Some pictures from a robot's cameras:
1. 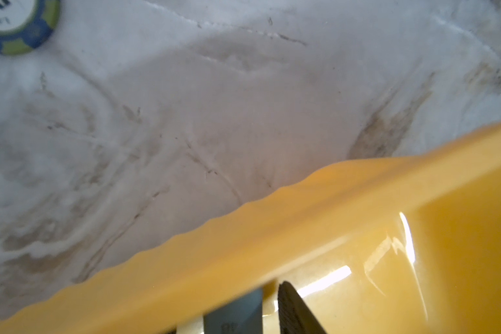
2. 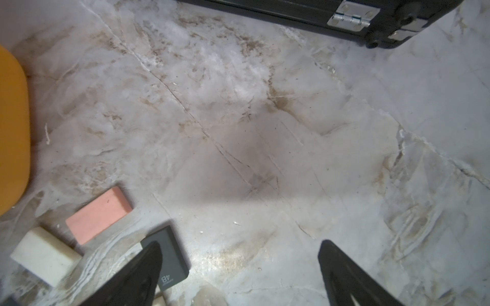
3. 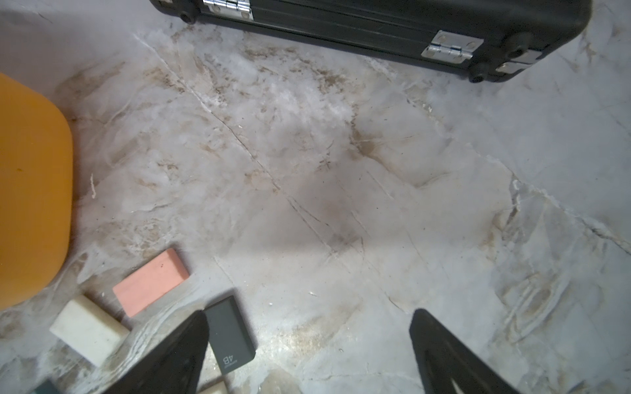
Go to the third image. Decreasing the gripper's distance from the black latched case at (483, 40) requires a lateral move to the right.
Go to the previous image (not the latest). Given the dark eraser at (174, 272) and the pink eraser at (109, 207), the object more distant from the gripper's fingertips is the pink eraser.
